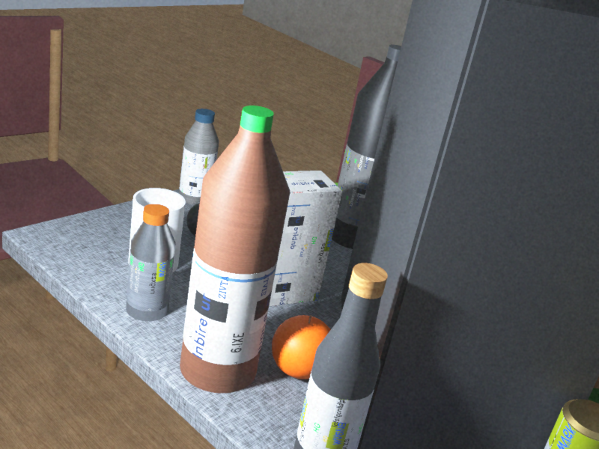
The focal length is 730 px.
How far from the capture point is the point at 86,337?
2.07m

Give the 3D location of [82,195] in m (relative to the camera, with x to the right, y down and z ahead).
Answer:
(-0.552, -0.073, 1.848)

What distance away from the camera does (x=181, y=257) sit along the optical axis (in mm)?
1028

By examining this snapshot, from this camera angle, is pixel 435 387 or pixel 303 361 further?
pixel 303 361

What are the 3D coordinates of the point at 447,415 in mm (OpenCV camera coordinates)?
(142, 183, 696)

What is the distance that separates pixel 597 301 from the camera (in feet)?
2.08

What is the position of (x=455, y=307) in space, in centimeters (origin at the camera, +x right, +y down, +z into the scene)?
(13.7, 7.3, 63.9)

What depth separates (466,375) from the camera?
67.3cm

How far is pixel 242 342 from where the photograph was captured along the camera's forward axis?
769 millimetres

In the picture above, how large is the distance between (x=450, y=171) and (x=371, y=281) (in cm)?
11.2

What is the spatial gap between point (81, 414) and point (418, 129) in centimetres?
142.9

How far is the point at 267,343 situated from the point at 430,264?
1.076 ft

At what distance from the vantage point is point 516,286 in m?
0.63

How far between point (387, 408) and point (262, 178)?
250mm

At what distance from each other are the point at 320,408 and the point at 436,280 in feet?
0.52

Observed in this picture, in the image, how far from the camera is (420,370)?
0.67 m

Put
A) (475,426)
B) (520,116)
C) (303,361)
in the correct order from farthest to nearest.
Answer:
(303,361) → (475,426) → (520,116)

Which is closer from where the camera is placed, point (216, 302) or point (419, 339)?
point (419, 339)

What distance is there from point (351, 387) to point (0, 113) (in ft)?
4.96

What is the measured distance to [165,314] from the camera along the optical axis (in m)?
0.90

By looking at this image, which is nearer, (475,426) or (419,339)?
(419,339)

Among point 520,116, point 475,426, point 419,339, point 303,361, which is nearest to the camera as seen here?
point 520,116

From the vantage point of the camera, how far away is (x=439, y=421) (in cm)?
70.0
